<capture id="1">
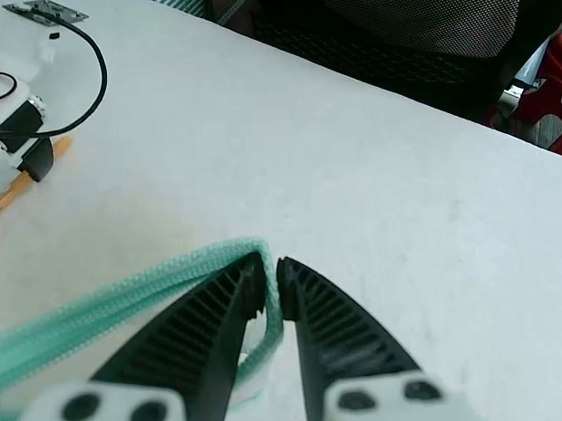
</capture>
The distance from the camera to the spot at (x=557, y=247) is 12.5 inches.
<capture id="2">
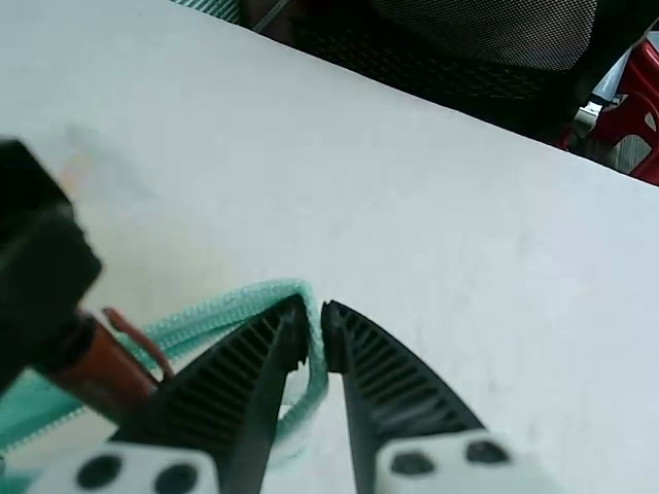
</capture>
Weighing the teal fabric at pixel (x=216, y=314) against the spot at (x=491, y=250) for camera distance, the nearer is the teal fabric at pixel (x=216, y=314).
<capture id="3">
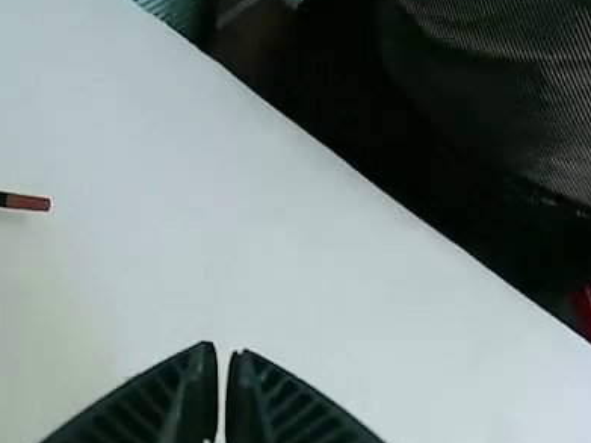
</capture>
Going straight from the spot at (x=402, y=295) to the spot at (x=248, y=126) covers 6.7 inches.
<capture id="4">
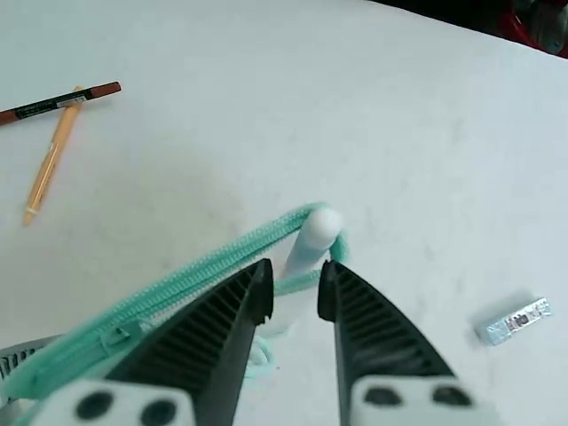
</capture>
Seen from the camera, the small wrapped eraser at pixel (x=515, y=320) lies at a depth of 13.2 inches.
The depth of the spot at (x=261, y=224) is 14.1 inches.
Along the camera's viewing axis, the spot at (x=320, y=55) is 16.1 inches out.
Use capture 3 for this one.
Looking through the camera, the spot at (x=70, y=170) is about 17.7 inches away.
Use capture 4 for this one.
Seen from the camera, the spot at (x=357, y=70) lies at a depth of 16.0 inches.
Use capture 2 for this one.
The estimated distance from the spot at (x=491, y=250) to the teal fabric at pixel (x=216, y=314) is 9.1 inches.
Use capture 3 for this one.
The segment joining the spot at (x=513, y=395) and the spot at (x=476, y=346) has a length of 1.5 inches.
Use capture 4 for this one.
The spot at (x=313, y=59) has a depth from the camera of 16.1 inches.
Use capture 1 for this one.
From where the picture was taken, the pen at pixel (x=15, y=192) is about 12.0 inches away.
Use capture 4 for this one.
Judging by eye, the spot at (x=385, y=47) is 16.3 inches from the camera.
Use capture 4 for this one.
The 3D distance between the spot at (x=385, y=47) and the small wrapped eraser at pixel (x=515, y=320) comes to 11.3 inches.
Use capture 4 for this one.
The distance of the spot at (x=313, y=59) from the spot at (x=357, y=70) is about 1.8 inches.
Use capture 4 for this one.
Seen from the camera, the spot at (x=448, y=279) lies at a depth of 13.8 inches.
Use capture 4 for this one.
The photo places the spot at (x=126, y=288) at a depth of 13.2 inches.
